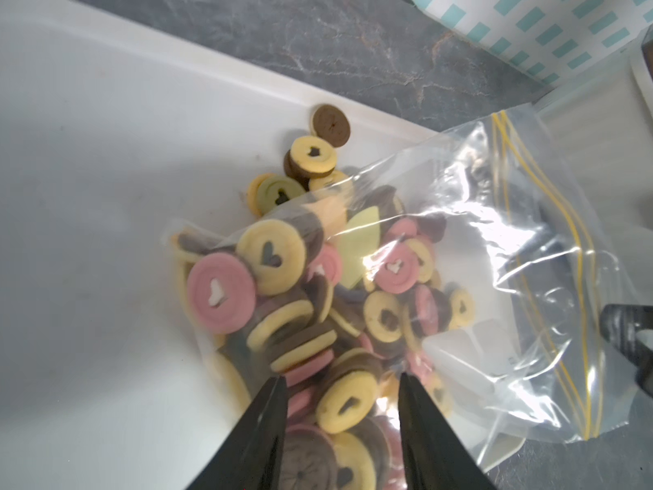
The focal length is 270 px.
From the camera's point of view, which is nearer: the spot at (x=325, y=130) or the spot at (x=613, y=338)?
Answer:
The spot at (x=613, y=338)
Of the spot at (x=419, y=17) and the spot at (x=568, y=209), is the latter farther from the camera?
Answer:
No
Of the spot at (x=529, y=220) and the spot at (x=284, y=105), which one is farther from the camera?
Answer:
The spot at (x=284, y=105)
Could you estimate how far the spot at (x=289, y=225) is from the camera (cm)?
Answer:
Roughly 12.0 cm
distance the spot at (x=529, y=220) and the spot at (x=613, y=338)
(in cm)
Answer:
Roughly 6.7 cm
